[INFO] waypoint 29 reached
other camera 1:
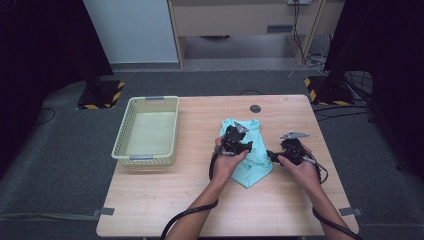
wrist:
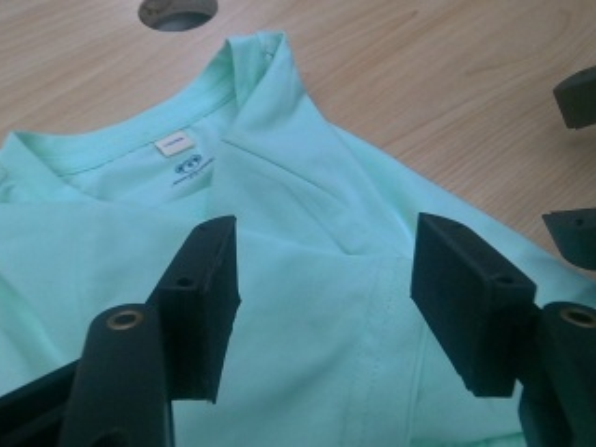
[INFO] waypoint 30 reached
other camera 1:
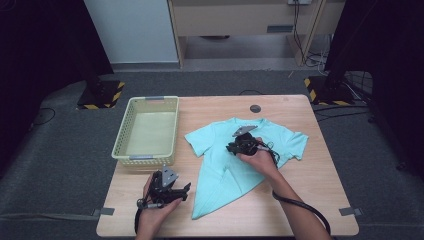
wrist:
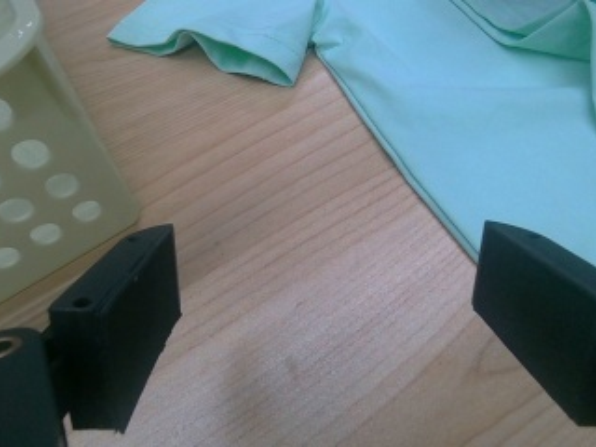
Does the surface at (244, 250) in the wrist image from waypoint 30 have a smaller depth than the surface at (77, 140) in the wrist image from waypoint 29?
yes
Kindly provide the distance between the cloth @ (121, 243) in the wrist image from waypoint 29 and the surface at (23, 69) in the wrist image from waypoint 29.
approx. 5.3 inches
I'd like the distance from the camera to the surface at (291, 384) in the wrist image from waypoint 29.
approx. 5.3 inches
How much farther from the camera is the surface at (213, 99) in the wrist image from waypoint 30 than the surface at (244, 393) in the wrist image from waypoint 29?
2.5 inches
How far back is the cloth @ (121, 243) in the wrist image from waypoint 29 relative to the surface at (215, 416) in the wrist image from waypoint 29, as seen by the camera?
approx. 1.2 inches
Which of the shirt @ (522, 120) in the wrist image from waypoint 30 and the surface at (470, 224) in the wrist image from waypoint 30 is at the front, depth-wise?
the surface at (470, 224) in the wrist image from waypoint 30
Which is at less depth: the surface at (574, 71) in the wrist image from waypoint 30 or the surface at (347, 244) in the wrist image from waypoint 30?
the surface at (347, 244) in the wrist image from waypoint 30
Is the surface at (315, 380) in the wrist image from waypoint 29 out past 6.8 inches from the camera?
no
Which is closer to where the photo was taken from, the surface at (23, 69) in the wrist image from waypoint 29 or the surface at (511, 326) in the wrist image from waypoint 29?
the surface at (511, 326) in the wrist image from waypoint 29
